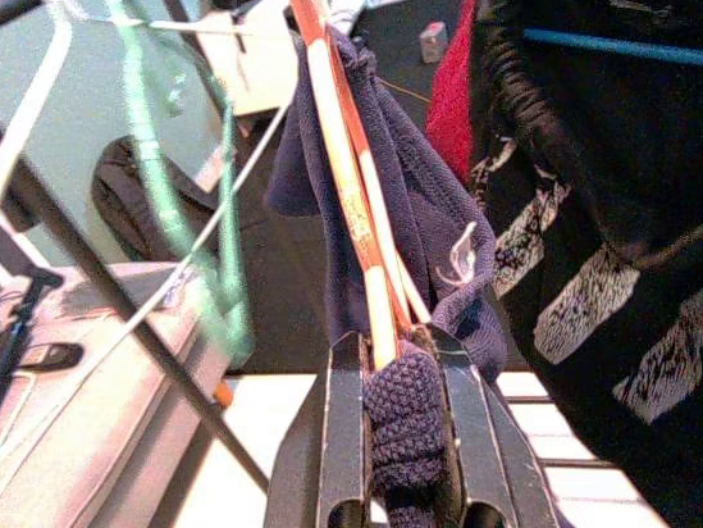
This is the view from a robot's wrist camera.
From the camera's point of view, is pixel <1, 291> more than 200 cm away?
nope

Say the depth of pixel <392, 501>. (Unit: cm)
7.5 cm

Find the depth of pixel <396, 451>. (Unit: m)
0.075 m

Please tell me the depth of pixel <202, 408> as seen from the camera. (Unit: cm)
52.7 cm

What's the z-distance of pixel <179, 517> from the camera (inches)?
41.4 in

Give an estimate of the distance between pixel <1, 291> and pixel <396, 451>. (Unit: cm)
129.5 cm

